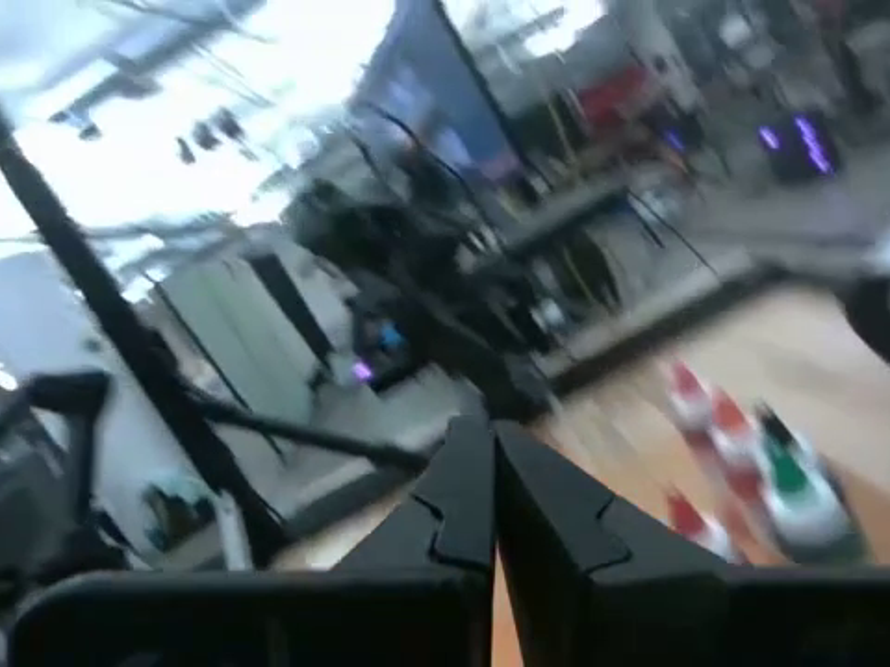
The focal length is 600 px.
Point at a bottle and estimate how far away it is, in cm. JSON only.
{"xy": [814, 528], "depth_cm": 25.3}
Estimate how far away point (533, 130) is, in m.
4.509
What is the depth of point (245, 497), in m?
0.782
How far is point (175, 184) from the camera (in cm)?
436.1
